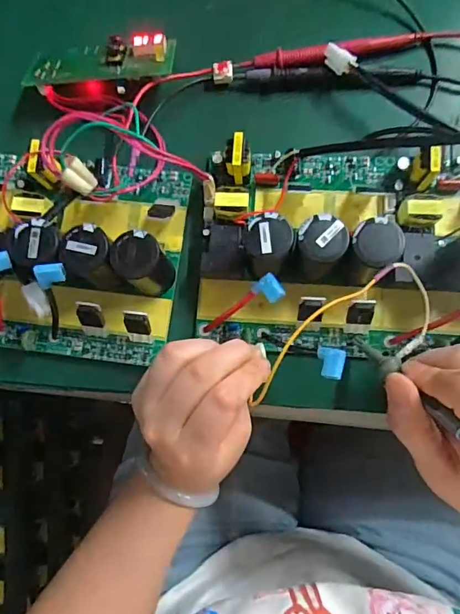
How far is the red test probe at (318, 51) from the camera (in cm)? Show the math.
Opposite edges: (238, 65), (418, 42)
True size ≈ 13.0 cm
Size in pixels = √((418 − 238)² + (65 − 42)²) = 181 px
Focal length ≈ 440 px
Depth = focal length × true size ÷ size in pixels = 440 × 13.0 ÷ 181 = 31.6 cm
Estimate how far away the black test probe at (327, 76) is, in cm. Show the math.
Opposite edges: (233, 76), (421, 79)
True size ≈ 13.3 cm
Size in pixels = √((421 − 233)² + (79 − 76)²) = 188 px
Depth = focal length × true size ÷ size in pixels = 440 × 13.3 ÷ 188 = 31.1 cm
